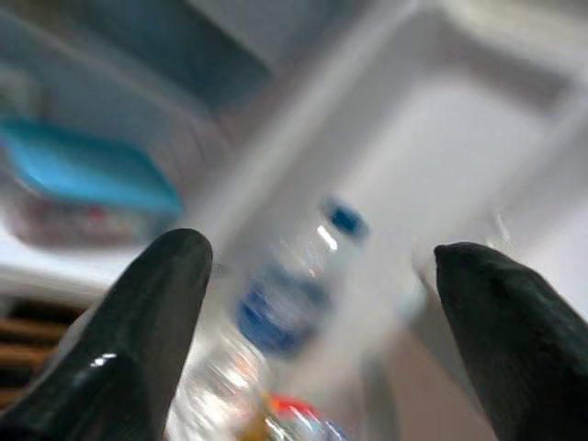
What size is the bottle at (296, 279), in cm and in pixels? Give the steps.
Actual span: about 12.4 cm
Opposite edges: (257, 346), (342, 204)
Apparent span = sqrt((342 - 257)^2 + (346 - 204)^2) = 165 px
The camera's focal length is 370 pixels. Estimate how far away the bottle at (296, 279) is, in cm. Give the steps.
Depth = focal length * actual span / apparent span = 370 * 12.4 / 165 = 27.8 cm
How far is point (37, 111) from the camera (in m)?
0.418
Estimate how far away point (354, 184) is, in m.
0.316
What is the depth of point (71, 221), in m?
0.374
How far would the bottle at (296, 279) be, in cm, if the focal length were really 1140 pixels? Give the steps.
Depth = focal length * actual span / apparent span = 1140 * 12.4 / 165 = 85.7 cm
